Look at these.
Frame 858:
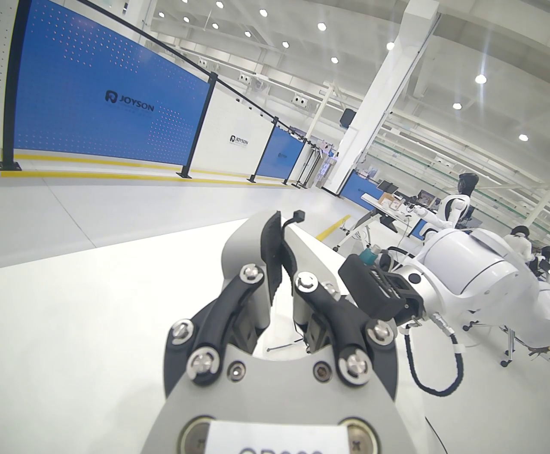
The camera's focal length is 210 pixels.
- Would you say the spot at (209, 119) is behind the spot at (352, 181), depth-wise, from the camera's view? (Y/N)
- N
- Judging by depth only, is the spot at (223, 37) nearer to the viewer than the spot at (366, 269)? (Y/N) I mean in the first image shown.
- N
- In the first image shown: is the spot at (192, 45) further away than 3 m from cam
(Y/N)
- Y
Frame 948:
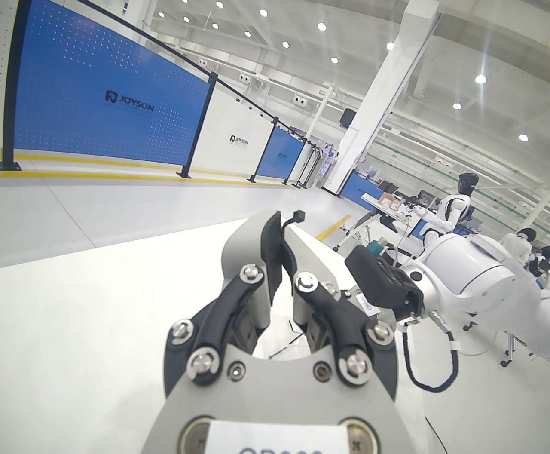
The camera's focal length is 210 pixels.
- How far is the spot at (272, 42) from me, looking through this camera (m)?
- 4.86 m
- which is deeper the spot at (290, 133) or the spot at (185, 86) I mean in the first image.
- the spot at (290, 133)
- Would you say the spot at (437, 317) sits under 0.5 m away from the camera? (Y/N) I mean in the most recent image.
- Y
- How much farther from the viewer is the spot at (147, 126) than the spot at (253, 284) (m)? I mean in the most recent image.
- 1.65 m
